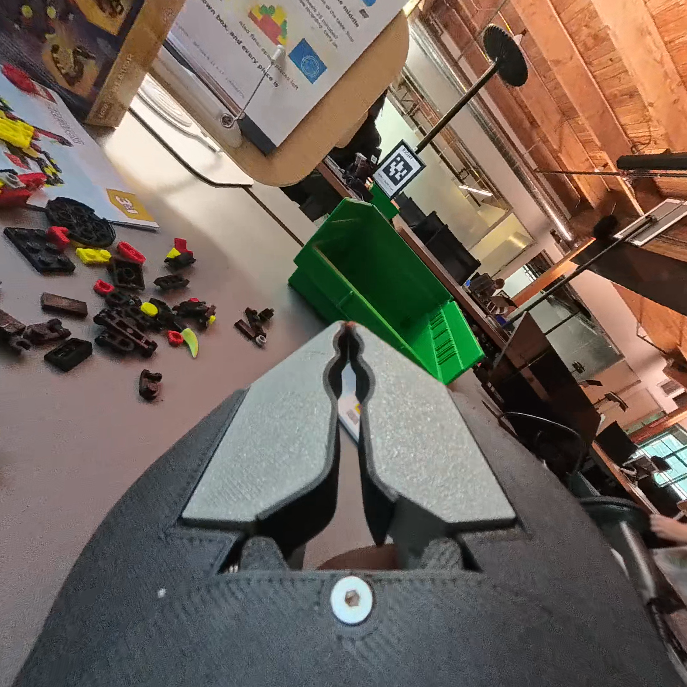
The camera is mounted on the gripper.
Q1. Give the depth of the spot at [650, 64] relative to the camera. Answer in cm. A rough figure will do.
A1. 342

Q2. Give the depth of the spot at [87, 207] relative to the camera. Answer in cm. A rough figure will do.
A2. 21

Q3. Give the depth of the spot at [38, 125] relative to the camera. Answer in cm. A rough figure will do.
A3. 23

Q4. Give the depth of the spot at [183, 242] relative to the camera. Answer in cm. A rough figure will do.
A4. 26

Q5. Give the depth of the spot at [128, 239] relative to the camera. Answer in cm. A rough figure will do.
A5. 23

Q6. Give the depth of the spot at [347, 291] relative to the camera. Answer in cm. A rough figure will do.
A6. 35

